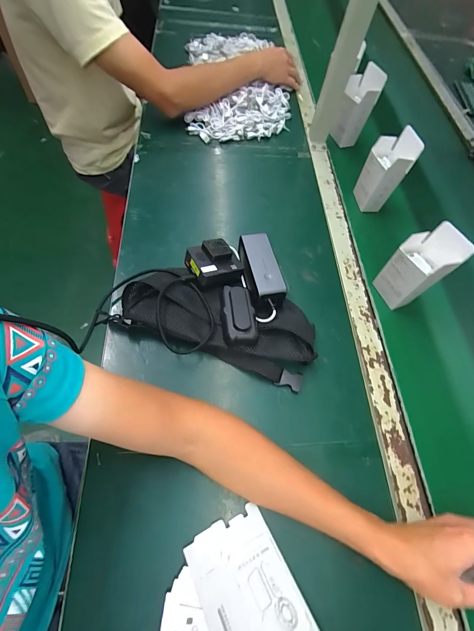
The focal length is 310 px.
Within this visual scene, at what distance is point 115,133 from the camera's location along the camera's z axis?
0.840 meters

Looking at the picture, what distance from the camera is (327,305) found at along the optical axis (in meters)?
0.548

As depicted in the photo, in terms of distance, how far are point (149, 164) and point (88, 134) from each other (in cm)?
27.2

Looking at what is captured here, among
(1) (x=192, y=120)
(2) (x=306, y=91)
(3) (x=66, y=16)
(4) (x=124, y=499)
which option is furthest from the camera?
(2) (x=306, y=91)

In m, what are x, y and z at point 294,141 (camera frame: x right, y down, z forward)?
(0.134, -0.407, 0.726)

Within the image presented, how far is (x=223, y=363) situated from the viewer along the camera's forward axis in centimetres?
47.6

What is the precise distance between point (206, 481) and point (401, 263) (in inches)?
17.17

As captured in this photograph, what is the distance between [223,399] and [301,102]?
0.774 m

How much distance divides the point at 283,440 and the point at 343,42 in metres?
0.702

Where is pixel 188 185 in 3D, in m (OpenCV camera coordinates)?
(-0.098, -0.264, 0.633)

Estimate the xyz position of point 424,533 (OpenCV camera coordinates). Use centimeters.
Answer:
(20.7, 24.0, 34.2)

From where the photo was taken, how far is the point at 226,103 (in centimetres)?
70.8

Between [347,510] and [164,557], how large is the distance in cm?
21.8

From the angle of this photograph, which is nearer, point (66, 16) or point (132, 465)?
point (132, 465)

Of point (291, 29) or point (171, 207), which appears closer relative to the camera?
point (171, 207)

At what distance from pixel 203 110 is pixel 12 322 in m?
0.651

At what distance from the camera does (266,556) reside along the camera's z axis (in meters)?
0.355

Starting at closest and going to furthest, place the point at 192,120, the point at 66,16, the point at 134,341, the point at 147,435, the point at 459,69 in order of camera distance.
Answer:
the point at 147,435 < the point at 134,341 < the point at 66,16 < the point at 192,120 < the point at 459,69

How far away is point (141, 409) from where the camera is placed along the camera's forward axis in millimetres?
329

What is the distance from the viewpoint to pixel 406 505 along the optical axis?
406mm

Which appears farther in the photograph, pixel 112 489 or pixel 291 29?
pixel 291 29

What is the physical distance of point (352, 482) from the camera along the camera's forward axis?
1.363 feet

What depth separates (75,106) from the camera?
0.729m
